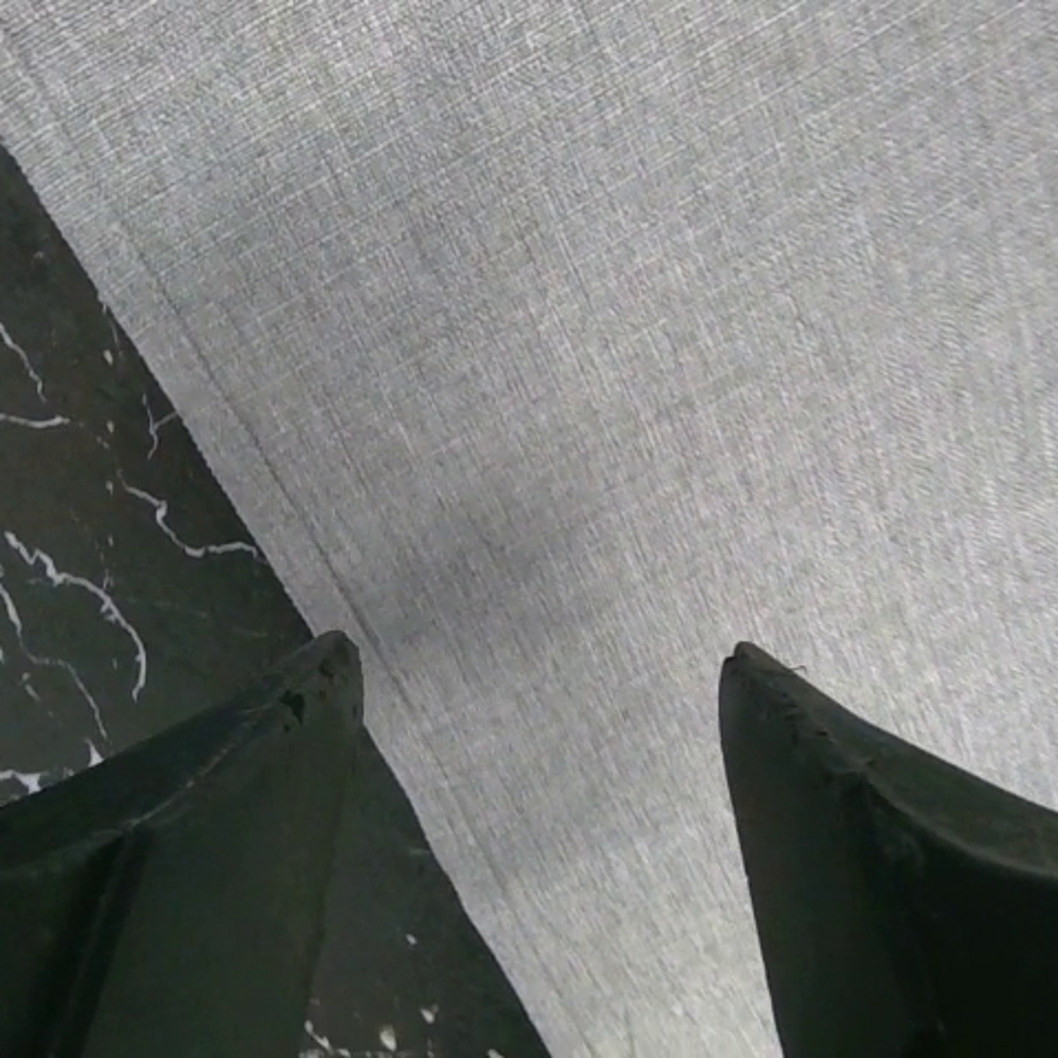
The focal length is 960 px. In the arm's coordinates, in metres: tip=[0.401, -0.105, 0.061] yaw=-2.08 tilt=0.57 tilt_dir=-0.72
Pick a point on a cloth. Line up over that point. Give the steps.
Cloth: pixel (902, 336)
Where the gripper would land: (508, 557)
Offset right in the image ≈ 0.078 m
Offset up in the image ≈ 0.043 m
Image right, in the arm's axes = (cos(yaw), sin(yaw)) = (cos(-2.08), sin(-2.08)) = (-0.487, -0.873)
Image up, in the arm's axes = (-sin(yaw), cos(yaw)) = (0.873, -0.487)
Move = offset right × image right + offset up × image up = 0.078 × (-0.487, -0.873) + 0.043 × (0.873, -0.487) = (0.000, -0.089) m
Goal = tip + move = (0.401, -0.105) + (0.000, -0.089) = (0.401, -0.194) m
Distance to move = √(0.000² + (-0.089)²) = 0.089 m
Lined up before the move (within 0.02 m)? 0.089 ≥ 0.02, so no
